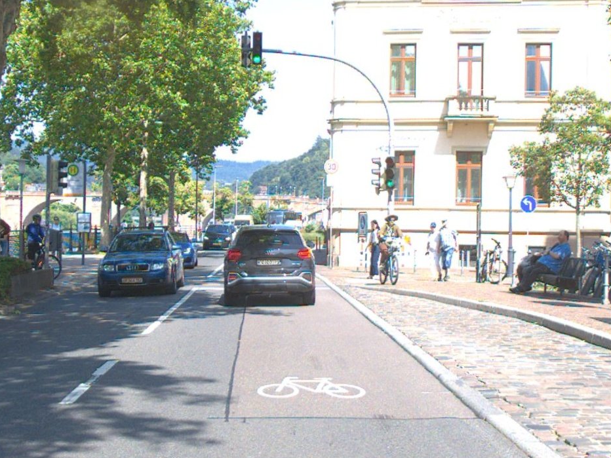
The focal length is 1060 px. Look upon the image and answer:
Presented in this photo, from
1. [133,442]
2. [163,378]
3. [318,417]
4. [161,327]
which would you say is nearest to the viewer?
[133,442]

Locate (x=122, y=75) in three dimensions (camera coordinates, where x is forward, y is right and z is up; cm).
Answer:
(4477, -780, 624)

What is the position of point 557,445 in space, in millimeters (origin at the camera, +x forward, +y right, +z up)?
(7317, 1727, -1415)

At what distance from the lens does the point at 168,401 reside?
9270mm

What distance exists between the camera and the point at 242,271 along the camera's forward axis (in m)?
19.6

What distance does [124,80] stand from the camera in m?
44.1

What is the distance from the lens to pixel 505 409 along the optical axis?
8777mm

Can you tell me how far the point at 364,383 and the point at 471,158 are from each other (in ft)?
110

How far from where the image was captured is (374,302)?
2028cm

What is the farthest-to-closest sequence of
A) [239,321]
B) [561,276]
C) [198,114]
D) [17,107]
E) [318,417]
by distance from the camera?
1. [198,114]
2. [17,107]
3. [561,276]
4. [239,321]
5. [318,417]

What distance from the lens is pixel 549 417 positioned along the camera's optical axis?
27.2ft

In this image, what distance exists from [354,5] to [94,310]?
26.0m

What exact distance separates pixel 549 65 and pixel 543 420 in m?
35.9

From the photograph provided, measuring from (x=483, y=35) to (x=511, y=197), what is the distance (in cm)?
632

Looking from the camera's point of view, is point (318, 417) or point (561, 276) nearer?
point (318, 417)

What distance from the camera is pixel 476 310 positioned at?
1840 centimetres

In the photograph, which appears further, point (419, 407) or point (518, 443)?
point (419, 407)

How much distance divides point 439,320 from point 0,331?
684cm

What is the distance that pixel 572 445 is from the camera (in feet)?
24.1

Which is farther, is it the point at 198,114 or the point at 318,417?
the point at 198,114

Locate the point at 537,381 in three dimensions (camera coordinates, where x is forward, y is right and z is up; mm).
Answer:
(10256, 2234, -1396)

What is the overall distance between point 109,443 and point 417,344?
21.0 ft

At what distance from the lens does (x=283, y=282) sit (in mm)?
19563
